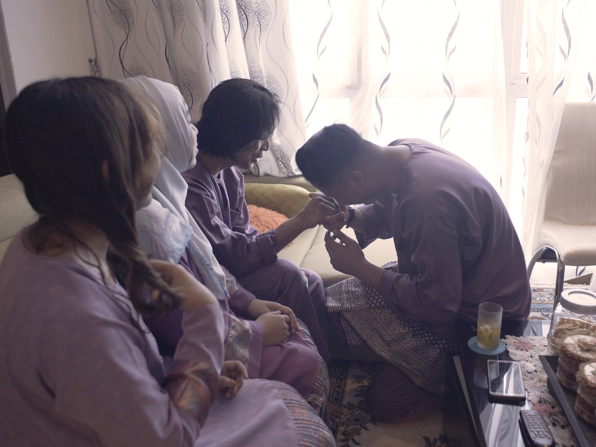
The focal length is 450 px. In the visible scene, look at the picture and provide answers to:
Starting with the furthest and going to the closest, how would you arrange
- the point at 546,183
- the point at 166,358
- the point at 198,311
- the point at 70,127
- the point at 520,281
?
the point at 546,183
the point at 520,281
the point at 166,358
the point at 198,311
the point at 70,127

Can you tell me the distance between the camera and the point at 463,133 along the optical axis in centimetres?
262

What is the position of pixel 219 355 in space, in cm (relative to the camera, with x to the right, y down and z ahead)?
(-14, 24, 80)

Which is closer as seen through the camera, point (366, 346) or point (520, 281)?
point (520, 281)

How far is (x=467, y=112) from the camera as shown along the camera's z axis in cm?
258

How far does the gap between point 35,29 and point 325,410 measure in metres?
2.21

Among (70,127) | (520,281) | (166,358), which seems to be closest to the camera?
(70,127)

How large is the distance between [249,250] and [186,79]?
148cm

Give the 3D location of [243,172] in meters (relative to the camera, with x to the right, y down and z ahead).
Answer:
(-0.34, -0.32, 2.81)

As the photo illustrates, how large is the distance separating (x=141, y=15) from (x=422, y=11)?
5.18 ft

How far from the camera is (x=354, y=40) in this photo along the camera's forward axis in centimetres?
253

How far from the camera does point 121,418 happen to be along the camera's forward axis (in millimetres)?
639

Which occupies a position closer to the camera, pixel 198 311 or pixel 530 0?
pixel 198 311

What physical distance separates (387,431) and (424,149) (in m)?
0.99

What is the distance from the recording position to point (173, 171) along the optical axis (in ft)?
4.12

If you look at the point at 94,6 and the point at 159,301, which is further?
the point at 94,6

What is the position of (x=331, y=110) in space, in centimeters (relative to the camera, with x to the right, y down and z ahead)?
(21, -69, 272)

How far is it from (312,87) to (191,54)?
2.36ft

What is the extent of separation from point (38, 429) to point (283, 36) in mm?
2299

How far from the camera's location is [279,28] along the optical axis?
2495 mm

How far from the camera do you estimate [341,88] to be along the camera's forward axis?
8.77 ft

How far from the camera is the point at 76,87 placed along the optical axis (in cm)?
68

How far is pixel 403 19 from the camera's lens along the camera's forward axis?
2.44 m
